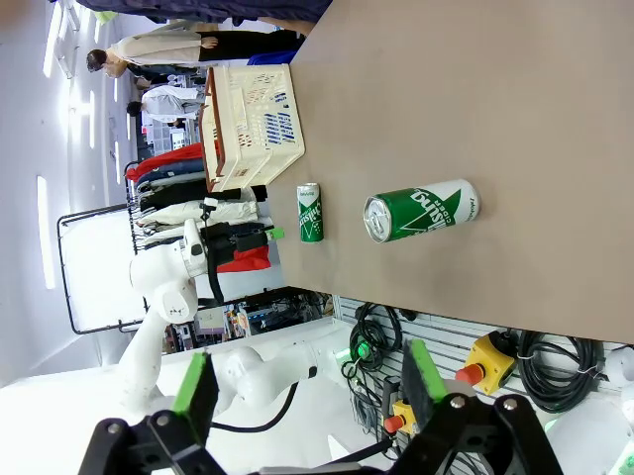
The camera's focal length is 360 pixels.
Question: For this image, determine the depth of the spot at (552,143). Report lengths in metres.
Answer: 0.284

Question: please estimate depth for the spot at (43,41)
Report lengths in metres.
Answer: 2.635

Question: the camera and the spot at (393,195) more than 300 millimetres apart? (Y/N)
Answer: Y.

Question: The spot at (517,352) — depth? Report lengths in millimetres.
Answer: 497

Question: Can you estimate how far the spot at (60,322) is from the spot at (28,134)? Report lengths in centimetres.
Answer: 187.8

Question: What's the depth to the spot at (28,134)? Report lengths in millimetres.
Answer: 2532

